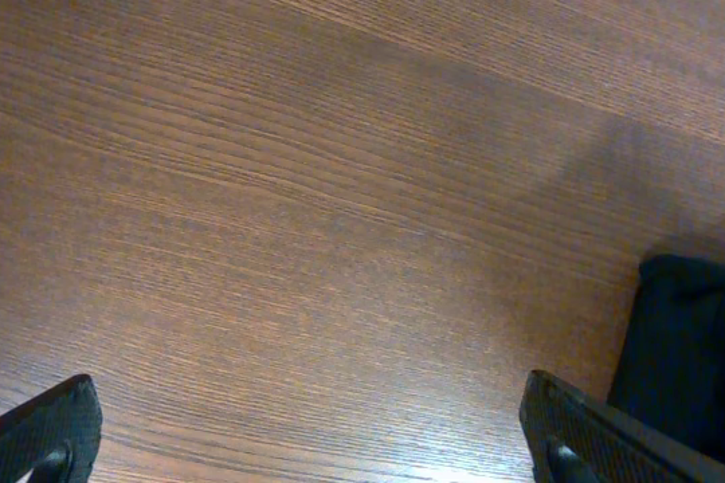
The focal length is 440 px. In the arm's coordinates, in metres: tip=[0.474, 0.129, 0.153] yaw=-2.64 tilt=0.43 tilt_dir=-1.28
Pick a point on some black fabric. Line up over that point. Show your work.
Black fabric: at (678, 377)
Where the gripper would land: (284, 290)
Gap right in the picture ~ 0.250 m
Gap up in the picture ~ -0.056 m
Picture right, in the arm's axes = (cos(yaw), sin(yaw)) = (cos(-2.64), sin(-2.64)) = (-0.877, -0.481)
Picture up, in the arm's axes = (-sin(yaw), cos(yaw)) = (0.481, -0.877)
Move = gap right * picture right + gap up * picture up = 0.250 * (-0.877, -0.481) + (-0.056) * (0.481, -0.877) = (-0.246, -0.071) m
New position = tip + move = (0.474, 0.129) + (-0.246, -0.071) = (0.228, 0.058) m
Length of the move = sqrt((-0.246)**2 + (-0.071)**2) = 0.256 m
Lined up to begin with (within 0.02 m)? 0.256 >= 0.02, so no
